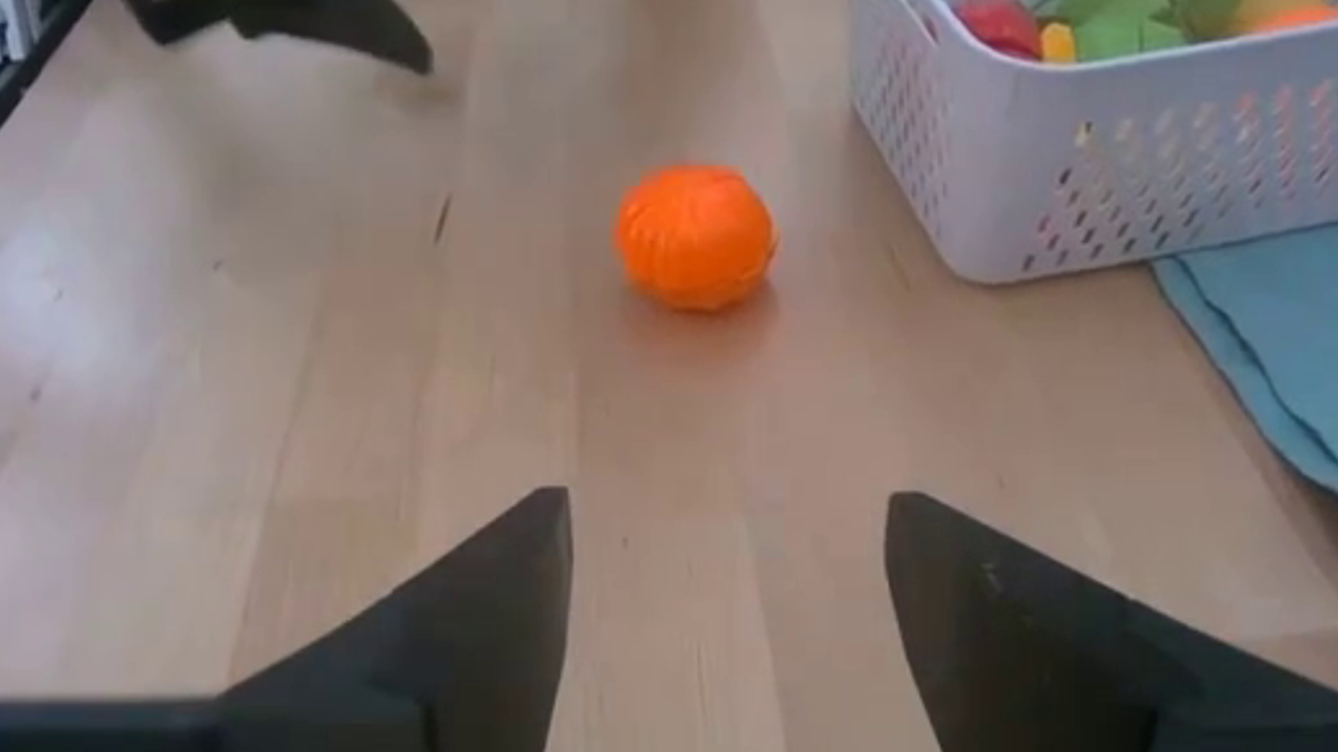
Camera distance of the orange at (693, 226)? -> 264 millimeters
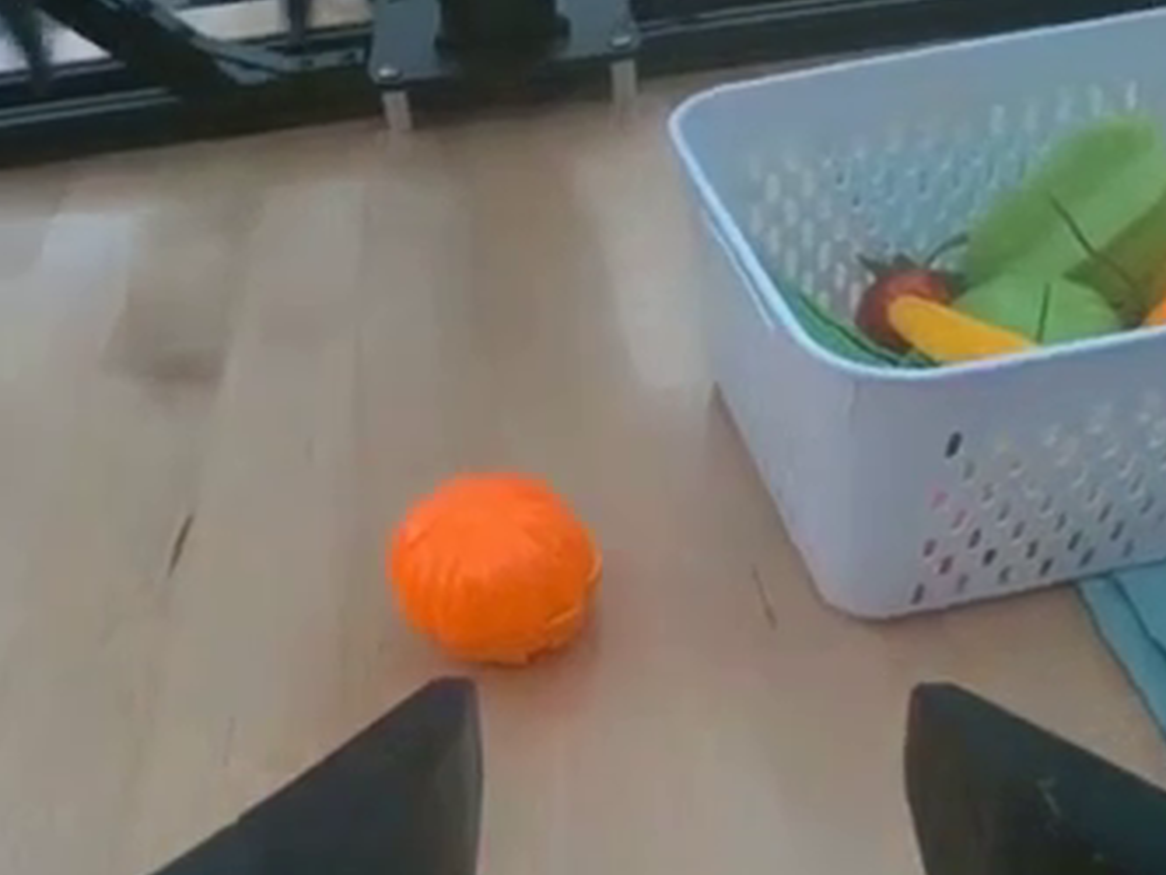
Camera distance of the orange at (498, 565)? -> 277 millimeters
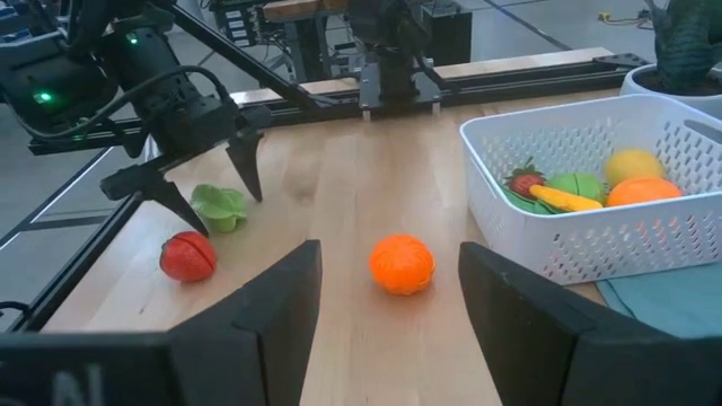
Camera distance of the yellow lemon? -> 337 millimeters
